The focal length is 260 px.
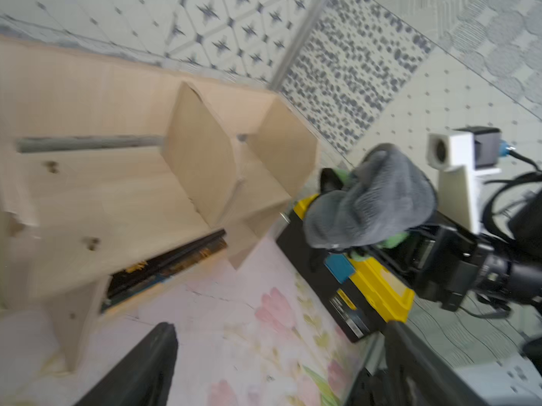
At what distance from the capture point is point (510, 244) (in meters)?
0.250

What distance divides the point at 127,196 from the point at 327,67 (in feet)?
2.213

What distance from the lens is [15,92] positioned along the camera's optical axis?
22.6cm

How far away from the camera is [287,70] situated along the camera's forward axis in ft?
2.723

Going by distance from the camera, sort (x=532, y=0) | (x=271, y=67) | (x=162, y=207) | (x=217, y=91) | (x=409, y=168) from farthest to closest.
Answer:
(x=271, y=67) > (x=532, y=0) > (x=217, y=91) > (x=162, y=207) > (x=409, y=168)

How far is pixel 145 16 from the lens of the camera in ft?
1.606

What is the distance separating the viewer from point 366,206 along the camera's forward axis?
7.74 inches

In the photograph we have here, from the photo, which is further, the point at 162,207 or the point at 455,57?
the point at 455,57

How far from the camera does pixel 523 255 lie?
24.1cm

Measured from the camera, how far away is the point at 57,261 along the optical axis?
0.733 feet

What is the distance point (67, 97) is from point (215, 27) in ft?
1.474

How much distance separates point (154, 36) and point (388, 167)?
1.810ft

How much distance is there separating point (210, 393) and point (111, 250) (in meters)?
0.323

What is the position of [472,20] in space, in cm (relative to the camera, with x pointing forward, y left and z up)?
(52.5, -44.0, 37.3)

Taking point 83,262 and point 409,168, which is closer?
point 409,168

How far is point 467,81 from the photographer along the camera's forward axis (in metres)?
0.553

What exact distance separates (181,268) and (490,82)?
715 mm

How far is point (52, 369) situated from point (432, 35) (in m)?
0.916

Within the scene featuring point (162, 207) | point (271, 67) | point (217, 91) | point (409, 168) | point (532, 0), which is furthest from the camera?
point (271, 67)

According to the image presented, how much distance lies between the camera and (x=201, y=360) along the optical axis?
1.544ft

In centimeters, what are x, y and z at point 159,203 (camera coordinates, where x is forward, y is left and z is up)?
(31.8, 13.5, 0.0)

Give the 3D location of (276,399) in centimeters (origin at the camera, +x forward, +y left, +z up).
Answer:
(49.0, -1.1, -33.9)

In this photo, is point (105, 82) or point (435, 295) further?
point (105, 82)
